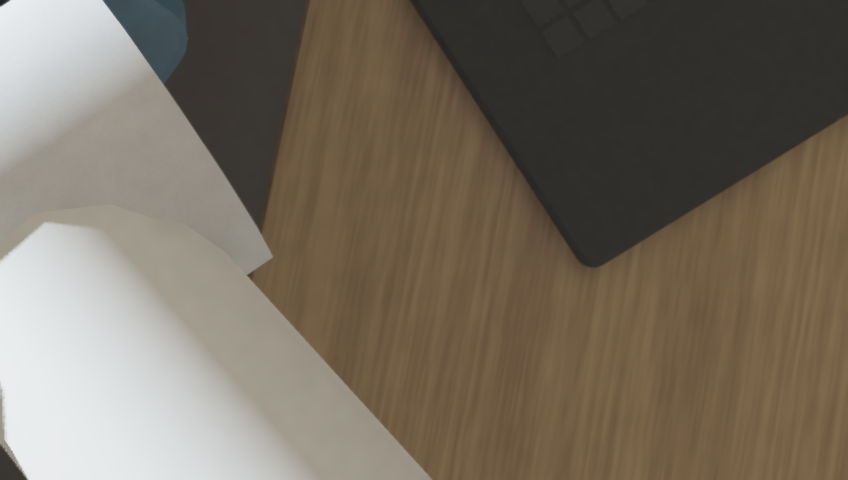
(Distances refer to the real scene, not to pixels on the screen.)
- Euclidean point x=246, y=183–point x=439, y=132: 53.5 cm
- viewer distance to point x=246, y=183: 149.7 cm
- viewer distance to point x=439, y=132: 98.2 cm
